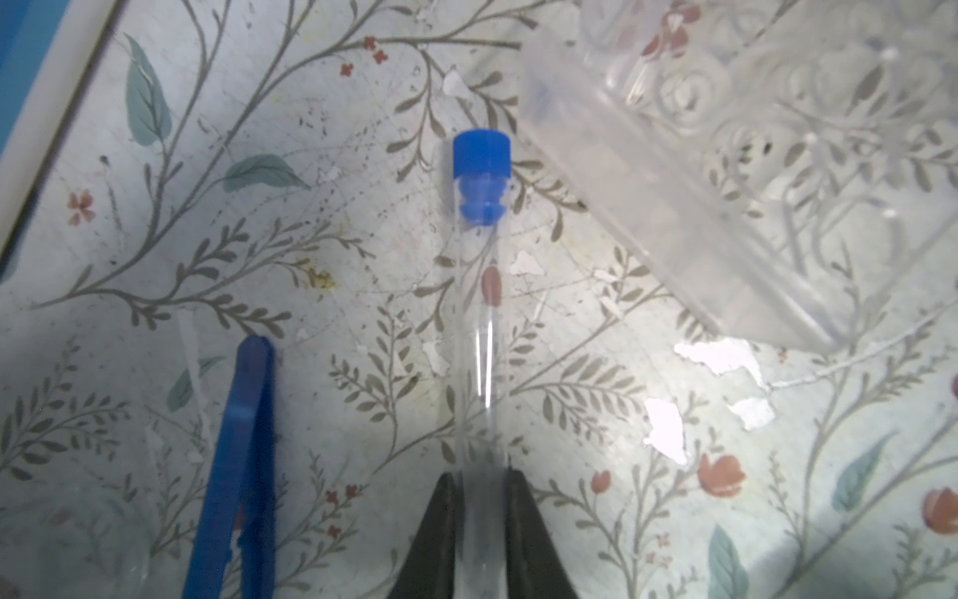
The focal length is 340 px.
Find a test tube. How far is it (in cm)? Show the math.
Pixel: (480, 233)
Edges: (455, 364), (506, 364)
Span in pixels = 506 - 455 = 51 px
Physical span ~ 1.4 cm
Depth = focal length * physical span / span in pixels = 340 * 1.4 / 51 = 9.3 cm
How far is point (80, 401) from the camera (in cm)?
10.9
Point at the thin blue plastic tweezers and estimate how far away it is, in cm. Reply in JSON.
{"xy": [241, 489], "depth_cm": 9.2}
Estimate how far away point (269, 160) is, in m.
0.103
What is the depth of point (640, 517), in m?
0.095
